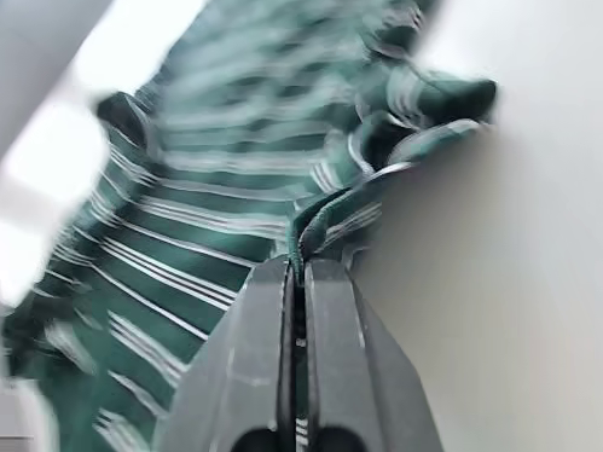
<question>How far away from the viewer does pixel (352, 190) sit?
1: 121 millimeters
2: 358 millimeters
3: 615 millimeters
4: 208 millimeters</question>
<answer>1: 121 millimeters</answer>
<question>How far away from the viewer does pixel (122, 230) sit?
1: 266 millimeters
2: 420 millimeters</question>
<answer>1: 266 millimeters</answer>
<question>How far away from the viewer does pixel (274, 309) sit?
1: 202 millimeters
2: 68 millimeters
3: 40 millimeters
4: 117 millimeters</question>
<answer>2: 68 millimeters</answer>
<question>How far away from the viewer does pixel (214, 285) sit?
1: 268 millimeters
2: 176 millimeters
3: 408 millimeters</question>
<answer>2: 176 millimeters</answer>
